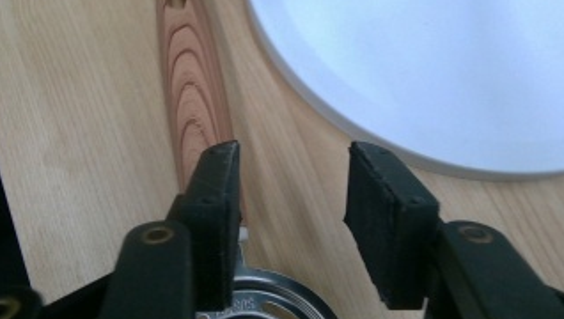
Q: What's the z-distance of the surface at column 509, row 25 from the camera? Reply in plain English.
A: Relative to the camera, the surface at column 509, row 25 sits at a depth of 6.1 inches.
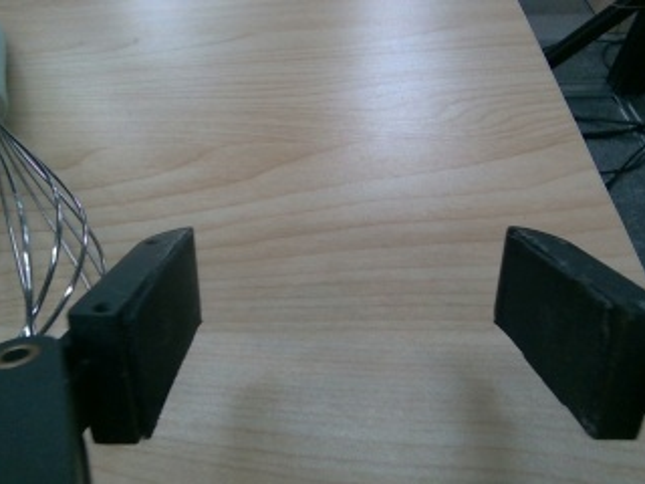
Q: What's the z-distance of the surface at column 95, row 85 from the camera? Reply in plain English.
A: Relative to the camera, the surface at column 95, row 85 sits at a depth of 8.8 inches.
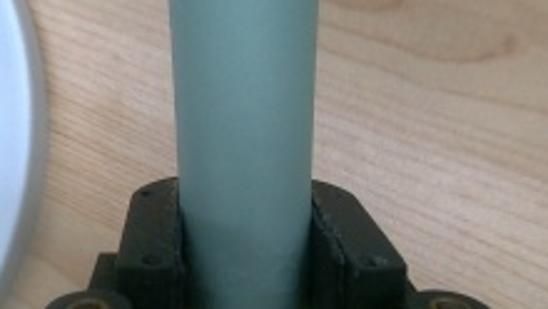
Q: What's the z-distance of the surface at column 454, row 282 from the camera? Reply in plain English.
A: Relative to the camera, the surface at column 454, row 282 sits at a depth of 6.0 inches.
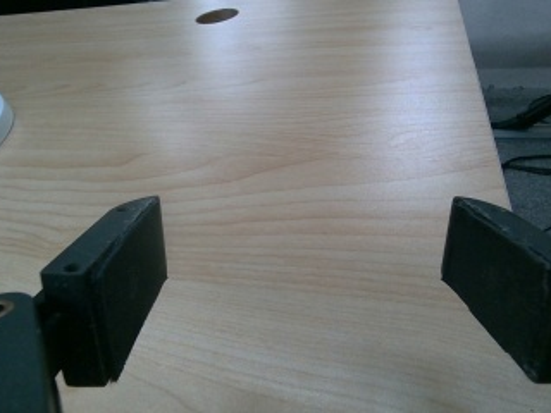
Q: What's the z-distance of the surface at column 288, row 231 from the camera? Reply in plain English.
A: Relative to the camera, the surface at column 288, row 231 sits at a depth of 6.6 inches.
